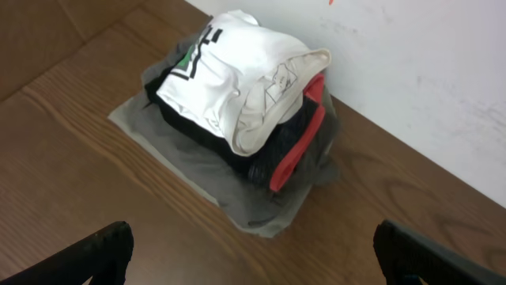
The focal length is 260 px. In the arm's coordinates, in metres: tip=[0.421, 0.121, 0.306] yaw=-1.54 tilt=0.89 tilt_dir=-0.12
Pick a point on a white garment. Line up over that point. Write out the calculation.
White garment: at (232, 87)
Spot straight below the gripper: (216, 251)
Error right in the image ≈ 0.004 m
Error up in the image ≈ 0.208 m
Image right, in the arm's axes = (cos(yaw), sin(yaw)) = (cos(-1.54), sin(-1.54)) = (0.031, -1.000)
Image up, in the arm's axes = (-sin(yaw), cos(yaw)) = (1.000, 0.031)
Move = error right · image right + error up · image up = 0.004 · (0.031, -1.000) + 0.208 · (1.000, 0.031) = (0.208, 0.002) m
New position = tip + move = (0.421, 0.121) + (0.208, 0.002) = (0.629, 0.123) m
Distance to move = √(0.208² + 0.002²) = 0.208 m
Lined up before moving (within 0.02 m)? 0.208 ≥ 0.02, so no
